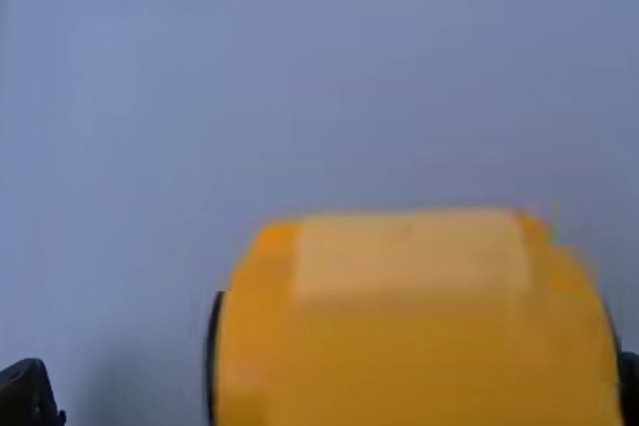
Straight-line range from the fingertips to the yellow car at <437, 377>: 0.032 meters.
